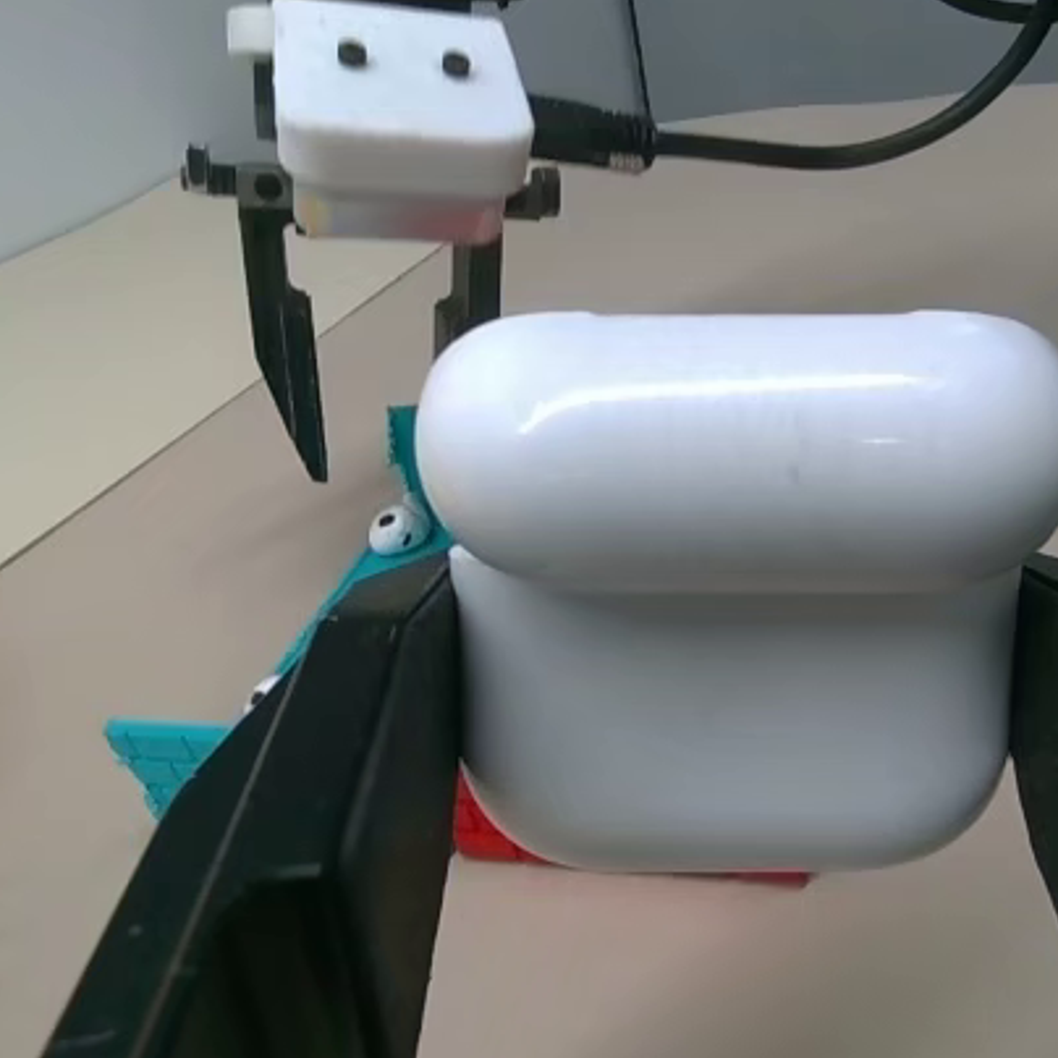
required jaw opening for the white case	5 centimetres.
the white case depth estimate	8 centimetres.
